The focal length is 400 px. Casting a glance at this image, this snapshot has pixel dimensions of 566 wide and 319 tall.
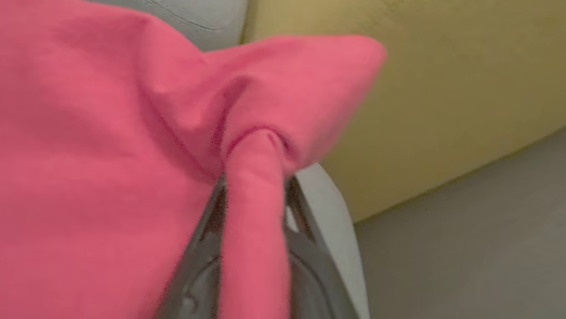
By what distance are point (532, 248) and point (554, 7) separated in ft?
0.891

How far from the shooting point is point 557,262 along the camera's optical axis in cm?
46.2

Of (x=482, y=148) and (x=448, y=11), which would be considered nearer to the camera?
(x=448, y=11)

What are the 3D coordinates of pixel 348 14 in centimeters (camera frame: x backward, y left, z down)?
(-41.9, -6.7, -15.0)

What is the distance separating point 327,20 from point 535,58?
0.203 m

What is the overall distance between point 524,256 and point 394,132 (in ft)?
0.689

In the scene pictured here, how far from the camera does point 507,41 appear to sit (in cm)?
37.7

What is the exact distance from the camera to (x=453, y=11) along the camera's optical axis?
367 millimetres

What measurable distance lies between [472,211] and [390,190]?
10.8 cm

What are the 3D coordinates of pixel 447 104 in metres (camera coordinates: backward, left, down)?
(-0.431, -0.170, -0.057)

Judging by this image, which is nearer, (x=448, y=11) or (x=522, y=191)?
(x=448, y=11)

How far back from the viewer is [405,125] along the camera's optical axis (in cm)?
45.9

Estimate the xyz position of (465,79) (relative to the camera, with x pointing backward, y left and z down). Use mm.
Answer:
(-408, -179, -78)

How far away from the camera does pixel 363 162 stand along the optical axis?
0.514 meters

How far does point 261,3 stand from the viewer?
23.30 inches

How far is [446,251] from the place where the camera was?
1.839 ft

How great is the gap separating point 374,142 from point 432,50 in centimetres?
12.9

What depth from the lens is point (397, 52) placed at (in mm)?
399

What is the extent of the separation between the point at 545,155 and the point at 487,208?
92 millimetres

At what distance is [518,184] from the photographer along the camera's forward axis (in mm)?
521
